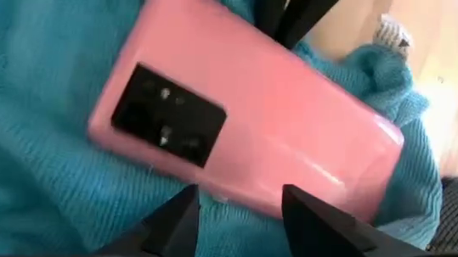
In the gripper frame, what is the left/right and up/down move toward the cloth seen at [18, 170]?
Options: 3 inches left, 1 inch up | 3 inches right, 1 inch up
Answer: 3 inches left, 1 inch up
